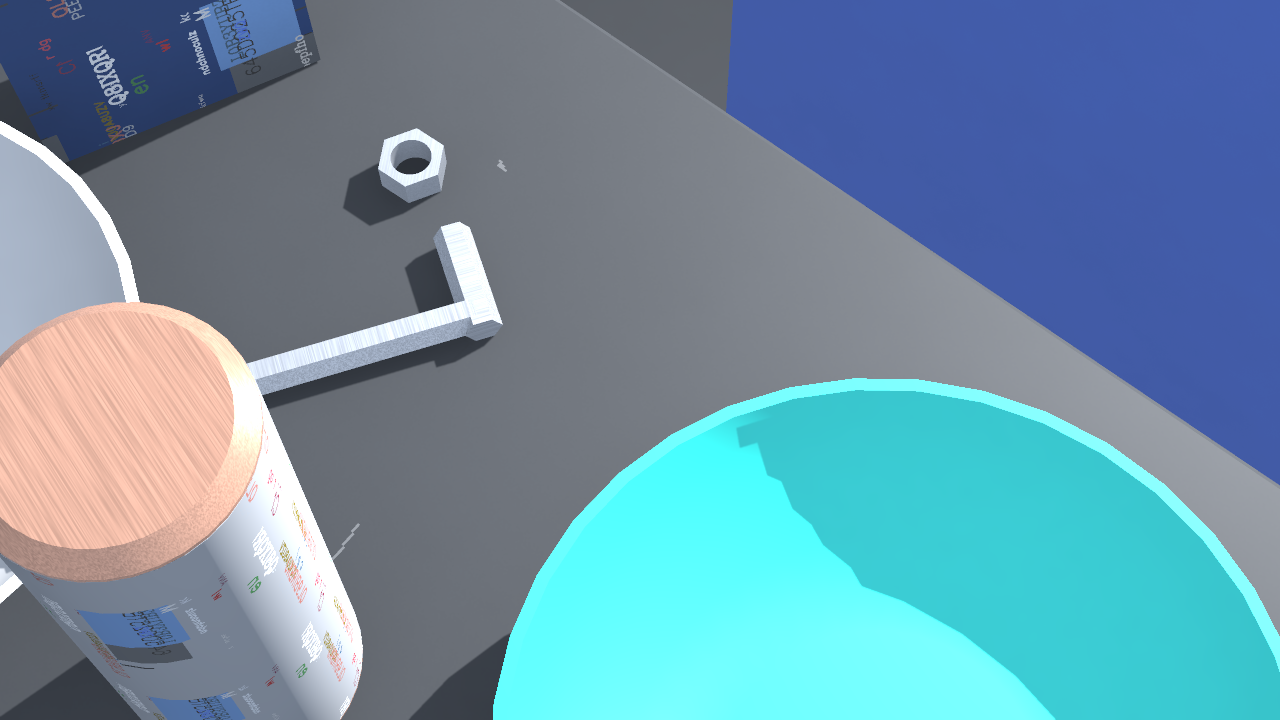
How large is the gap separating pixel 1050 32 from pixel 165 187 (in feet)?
1.59

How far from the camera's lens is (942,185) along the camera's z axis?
3.295ft

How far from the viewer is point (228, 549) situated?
32.1 centimetres

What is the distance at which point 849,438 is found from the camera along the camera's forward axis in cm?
43.4

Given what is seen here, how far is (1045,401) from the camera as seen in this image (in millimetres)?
466

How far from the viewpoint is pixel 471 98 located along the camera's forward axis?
509 mm

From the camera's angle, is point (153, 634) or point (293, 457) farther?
point (293, 457)

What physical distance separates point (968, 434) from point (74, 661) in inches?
8.55

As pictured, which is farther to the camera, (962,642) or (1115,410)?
(1115,410)

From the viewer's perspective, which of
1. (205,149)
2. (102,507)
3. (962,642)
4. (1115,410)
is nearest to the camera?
(102,507)

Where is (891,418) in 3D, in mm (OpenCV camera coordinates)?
(59, 14, 432)

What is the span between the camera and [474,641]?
0.44 meters

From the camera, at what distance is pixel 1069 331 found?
40.35 inches

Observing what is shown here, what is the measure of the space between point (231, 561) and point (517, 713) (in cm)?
9.4

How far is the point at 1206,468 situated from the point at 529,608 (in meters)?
0.17

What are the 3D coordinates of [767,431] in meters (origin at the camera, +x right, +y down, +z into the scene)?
(0.030, 0.017, 0.430)

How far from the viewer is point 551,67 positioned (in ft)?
1.69
